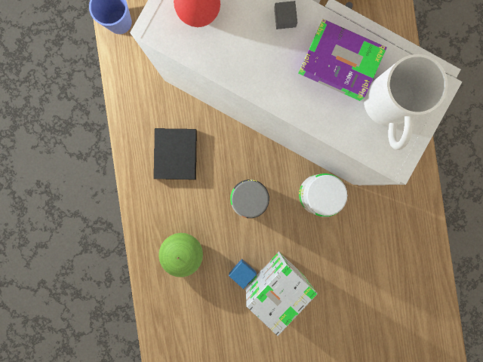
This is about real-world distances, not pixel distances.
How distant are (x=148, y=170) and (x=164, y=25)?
33.8cm

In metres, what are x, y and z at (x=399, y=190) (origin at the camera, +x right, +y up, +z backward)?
(0.299, -0.018, -0.948)

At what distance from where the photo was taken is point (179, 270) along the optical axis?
87.8 centimetres

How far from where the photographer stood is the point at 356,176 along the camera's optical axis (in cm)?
81.7

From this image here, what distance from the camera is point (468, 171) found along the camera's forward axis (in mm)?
1635

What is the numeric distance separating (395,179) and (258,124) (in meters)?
0.27

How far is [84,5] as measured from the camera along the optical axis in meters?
1.64

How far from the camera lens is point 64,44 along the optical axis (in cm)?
164.0

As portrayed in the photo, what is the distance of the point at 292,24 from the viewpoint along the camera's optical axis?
66.3 cm

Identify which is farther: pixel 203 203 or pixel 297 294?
pixel 203 203

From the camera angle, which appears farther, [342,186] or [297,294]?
[342,186]

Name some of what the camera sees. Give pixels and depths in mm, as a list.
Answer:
- box [278,293]: 785 mm
- cube [242,274]: 910 mm

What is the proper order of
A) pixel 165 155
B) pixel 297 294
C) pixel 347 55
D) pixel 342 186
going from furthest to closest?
pixel 165 155 > pixel 342 186 > pixel 297 294 > pixel 347 55

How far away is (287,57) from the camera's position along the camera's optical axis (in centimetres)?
67.7

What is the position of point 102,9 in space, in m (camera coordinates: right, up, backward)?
(-0.253, 0.313, -0.913)

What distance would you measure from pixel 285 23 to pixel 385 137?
20.2 cm

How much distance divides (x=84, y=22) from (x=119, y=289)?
2.884 feet

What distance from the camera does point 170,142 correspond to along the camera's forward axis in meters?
0.93
